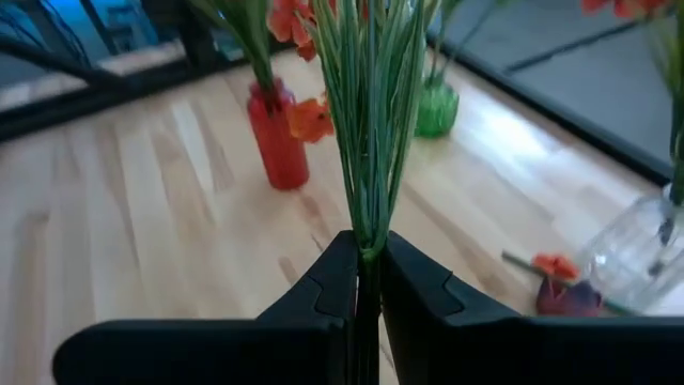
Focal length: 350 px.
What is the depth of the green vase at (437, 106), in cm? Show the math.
Real span: about 6.8 cm
Edges: (433, 136), (442, 83)
Span in pixels = sqrt((442 - 433)^2 + (136 - 83)^2) = 54 px
Distance from the camera = focal length * real span / span in pixels = 350 * 6.8 / 54 = 44.1 cm
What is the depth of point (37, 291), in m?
0.351
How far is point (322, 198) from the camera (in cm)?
40.7
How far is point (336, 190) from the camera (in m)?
0.413
